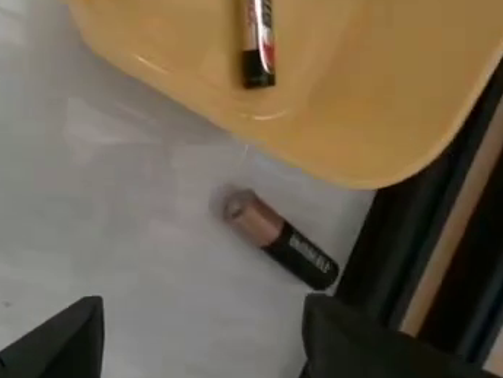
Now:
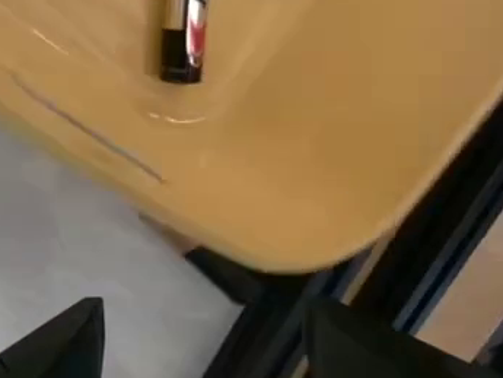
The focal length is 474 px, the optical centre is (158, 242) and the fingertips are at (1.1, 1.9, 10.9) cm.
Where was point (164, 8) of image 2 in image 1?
[241, 35]
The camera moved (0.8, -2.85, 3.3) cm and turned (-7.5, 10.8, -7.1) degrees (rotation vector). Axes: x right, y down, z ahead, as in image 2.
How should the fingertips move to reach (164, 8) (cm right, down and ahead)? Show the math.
In image 1: (241, 35)
Lens distortion: small
Corrected for the turn = (241, 35) rotated by (7.5, -10.8, 7.1) degrees = (183, -31)
Shift in y = -31 - 8 = -39 px
Pixels from centre = -31 - 242 = -273 px
Depth = (focal length · move down - pixels from centre · move ahead) / shift = (474 · (-2.85) - (-273) · 3.3) / (-39) = (-1350.9 - (-900.9)) / (-39) = -450 / (-39) = 11.5 cm
Right of the camera = (x - centre x) · depth / focal length = (164 - 158) · 11.5 / 474 = 0.1 cm
Down from the camera = (y - centre y) · depth / focal length = (8 - 242) · 11.5 / 474 = -5.7 cm
From the fingertips = (right, down, depth) - fingertips = (0.1, -5.7, 11.5) - (1.1, 1.9, 10.9) = (-1.0, -7.6, 0.6) cm
Is that point where the fingertips would close? no
